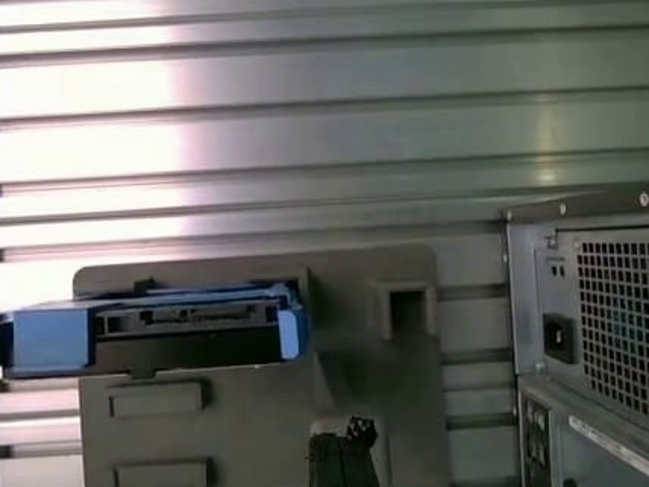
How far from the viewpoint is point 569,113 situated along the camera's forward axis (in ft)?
1.244

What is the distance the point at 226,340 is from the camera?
0.213 m

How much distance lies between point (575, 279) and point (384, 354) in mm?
117

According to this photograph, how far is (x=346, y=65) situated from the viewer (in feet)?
1.215

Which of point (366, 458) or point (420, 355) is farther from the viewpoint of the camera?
point (420, 355)

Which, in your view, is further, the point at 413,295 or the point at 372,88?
the point at 372,88

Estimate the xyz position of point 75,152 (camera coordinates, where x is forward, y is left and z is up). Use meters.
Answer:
(0.361, 0.153, 0.056)

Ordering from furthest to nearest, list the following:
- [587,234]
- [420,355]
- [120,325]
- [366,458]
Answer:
1. [420,355]
2. [587,234]
3. [120,325]
4. [366,458]

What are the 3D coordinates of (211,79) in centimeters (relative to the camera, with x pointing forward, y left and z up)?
(36.5, 7.0, 10.1)

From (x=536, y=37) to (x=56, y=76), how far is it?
300 millimetres

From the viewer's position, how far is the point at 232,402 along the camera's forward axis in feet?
1.170

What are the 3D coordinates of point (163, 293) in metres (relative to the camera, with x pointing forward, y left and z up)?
(0.333, 0.090, -0.028)

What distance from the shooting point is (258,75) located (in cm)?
36.7

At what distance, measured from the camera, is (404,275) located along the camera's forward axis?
36.7 cm

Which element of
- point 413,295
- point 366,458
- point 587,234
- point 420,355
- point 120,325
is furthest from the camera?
point 420,355

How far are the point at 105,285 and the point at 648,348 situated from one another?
0.927 ft

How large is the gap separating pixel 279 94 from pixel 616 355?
23.2 centimetres

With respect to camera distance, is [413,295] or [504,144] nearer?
[413,295]

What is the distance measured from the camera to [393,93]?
37.2cm

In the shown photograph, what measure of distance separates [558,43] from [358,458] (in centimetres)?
32.1

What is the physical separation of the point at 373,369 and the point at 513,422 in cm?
9.4

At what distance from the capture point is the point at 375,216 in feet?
1.220

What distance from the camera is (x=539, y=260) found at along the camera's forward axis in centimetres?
35.7
